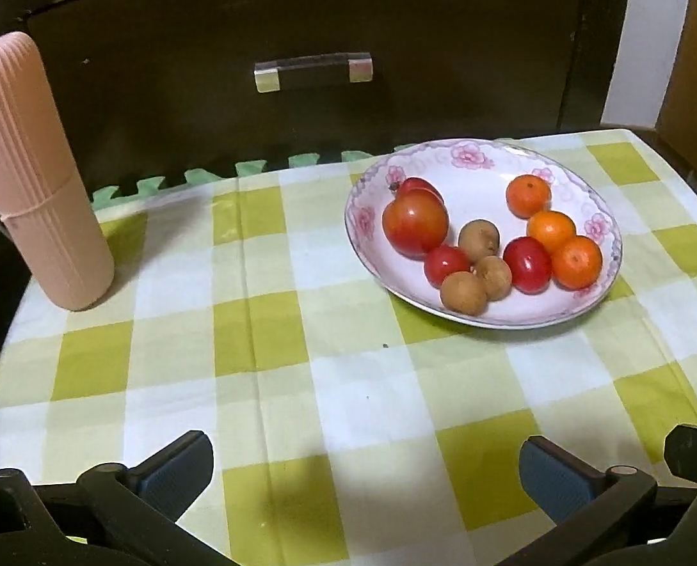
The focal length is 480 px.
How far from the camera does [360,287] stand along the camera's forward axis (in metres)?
0.306

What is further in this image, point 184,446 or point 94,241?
point 94,241

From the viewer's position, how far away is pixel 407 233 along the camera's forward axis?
28.9 centimetres

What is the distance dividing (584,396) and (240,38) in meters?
0.344

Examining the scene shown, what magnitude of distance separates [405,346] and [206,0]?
287 mm

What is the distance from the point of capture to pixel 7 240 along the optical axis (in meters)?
0.333

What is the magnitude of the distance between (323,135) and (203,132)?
4.05 inches

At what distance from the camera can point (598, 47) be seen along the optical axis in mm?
349

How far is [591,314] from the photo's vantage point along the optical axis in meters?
0.280

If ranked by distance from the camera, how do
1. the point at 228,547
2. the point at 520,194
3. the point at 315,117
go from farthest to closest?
1. the point at 315,117
2. the point at 520,194
3. the point at 228,547

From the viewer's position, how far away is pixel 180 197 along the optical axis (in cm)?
37.7

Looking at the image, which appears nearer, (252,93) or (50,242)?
(50,242)

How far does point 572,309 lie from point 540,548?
0.212 metres

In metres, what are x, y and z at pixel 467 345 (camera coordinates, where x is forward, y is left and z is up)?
(0.271, -0.069, -0.036)

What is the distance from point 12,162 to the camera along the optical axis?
208 mm

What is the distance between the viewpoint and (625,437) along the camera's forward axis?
22.3cm

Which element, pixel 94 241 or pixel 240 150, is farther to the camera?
pixel 240 150

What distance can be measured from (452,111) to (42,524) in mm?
410

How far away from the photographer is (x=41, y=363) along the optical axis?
0.269 meters

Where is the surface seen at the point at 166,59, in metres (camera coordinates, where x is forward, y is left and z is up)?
(0.329, 0.144, 0.179)

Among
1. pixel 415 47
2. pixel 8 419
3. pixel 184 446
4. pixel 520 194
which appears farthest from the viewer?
pixel 415 47

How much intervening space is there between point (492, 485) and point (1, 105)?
12.49 inches

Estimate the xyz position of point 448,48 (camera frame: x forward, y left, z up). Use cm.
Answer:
(35.3, -7.9, 19.4)
